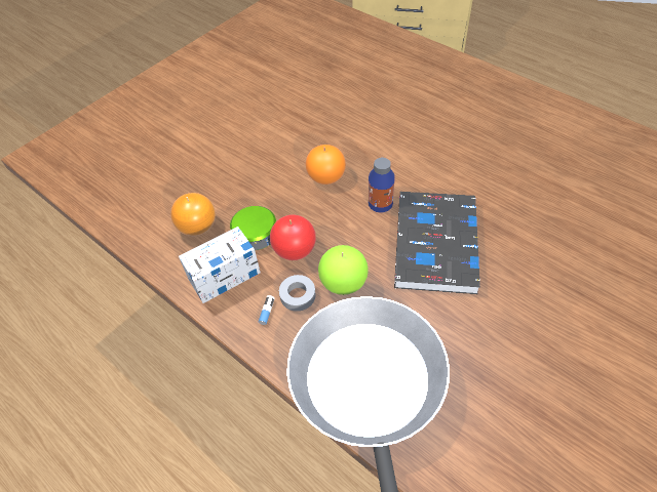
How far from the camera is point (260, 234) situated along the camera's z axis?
1.00 meters

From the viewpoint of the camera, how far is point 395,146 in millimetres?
1178

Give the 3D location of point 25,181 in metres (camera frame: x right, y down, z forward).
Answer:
(-0.640, -0.135, 1.183)

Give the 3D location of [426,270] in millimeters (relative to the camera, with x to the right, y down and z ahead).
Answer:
(167, 41, 956)

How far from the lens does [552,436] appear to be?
0.80 m

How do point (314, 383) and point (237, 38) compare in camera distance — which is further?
point (237, 38)

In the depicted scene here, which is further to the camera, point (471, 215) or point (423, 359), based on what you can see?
point (471, 215)

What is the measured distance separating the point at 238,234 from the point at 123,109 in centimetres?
54.8

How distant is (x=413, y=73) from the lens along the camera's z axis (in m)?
1.33

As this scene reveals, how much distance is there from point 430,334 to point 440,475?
0.20 metres

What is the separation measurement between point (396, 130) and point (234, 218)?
1.366 ft

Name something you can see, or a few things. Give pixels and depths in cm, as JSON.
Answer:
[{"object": "box", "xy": [220, 264], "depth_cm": 92.2}, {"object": "pan", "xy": [369, 375], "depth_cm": 86.5}, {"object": "book", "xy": [437, 243], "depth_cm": 99.0}]

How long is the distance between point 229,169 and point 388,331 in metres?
0.49

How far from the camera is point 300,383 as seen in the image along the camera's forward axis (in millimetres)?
843

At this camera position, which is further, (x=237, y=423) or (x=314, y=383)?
(x=237, y=423)

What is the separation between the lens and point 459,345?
89.3 centimetres

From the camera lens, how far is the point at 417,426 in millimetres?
782

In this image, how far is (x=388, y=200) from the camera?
104.6cm
